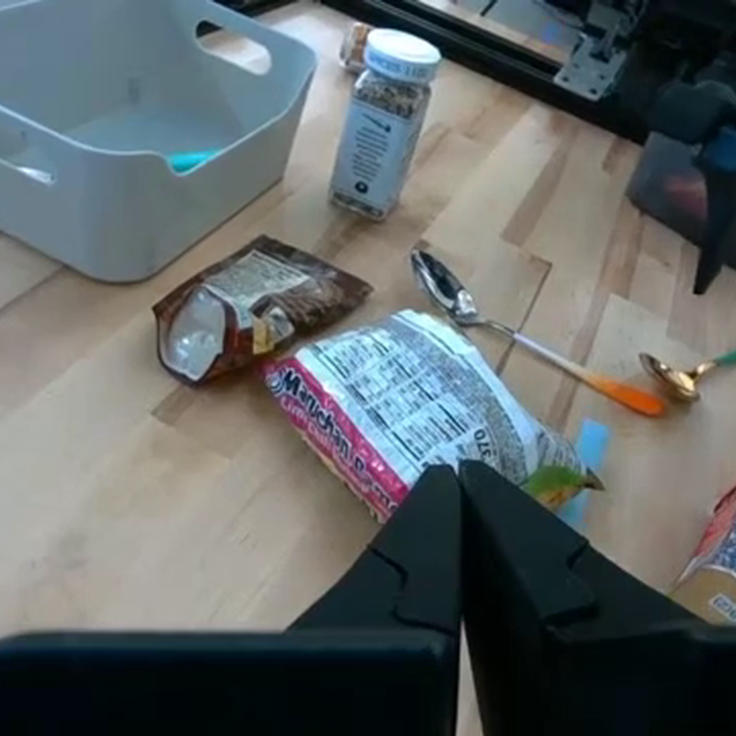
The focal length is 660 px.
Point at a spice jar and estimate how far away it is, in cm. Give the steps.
Position in the image: (393, 88)
Endpoints: (349, 115), (418, 133)
Apparent span = sqrt((418 - 349)^2 + (133 - 115)^2) = 71 px
True span: about 4.3 cm
Depth = focal length * true span / apparent span = 660 * 4.3 / 71 = 40.0 cm
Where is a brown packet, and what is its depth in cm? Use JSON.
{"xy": [270, 295], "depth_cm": 34.8}
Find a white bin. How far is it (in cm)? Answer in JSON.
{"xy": [70, 88], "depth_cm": 43.3}
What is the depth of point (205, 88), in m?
0.432
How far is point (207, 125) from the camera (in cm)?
44.8
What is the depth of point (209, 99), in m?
0.434
